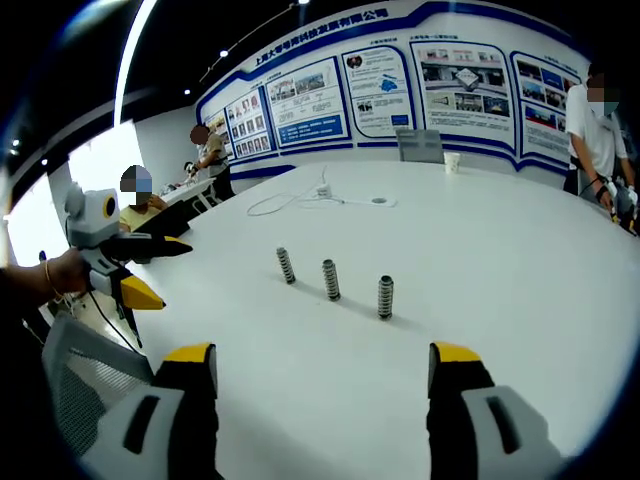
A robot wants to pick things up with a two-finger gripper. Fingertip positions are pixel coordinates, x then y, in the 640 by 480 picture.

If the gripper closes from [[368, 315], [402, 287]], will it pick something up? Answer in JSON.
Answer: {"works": true}

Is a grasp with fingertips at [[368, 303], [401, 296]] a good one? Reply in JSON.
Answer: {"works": true}

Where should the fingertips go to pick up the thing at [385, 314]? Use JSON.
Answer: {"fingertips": [[368, 299], [401, 299]]}

